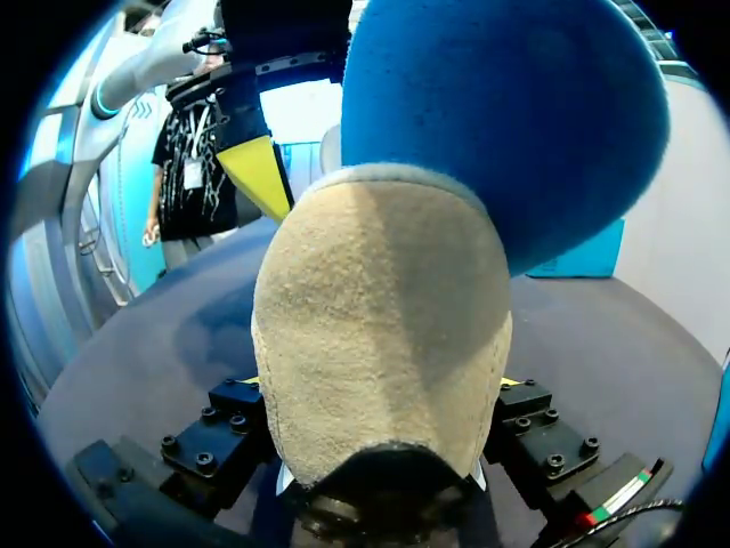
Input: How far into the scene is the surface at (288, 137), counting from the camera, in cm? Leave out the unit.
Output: 145.5
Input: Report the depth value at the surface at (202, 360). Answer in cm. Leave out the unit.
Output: 15.4
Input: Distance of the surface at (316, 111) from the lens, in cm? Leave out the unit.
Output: 139.7
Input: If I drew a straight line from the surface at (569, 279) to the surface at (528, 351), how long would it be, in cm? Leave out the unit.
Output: 27.8
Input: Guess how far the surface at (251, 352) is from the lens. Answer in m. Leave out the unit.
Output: 0.174
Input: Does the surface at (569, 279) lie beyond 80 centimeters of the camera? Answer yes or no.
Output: no
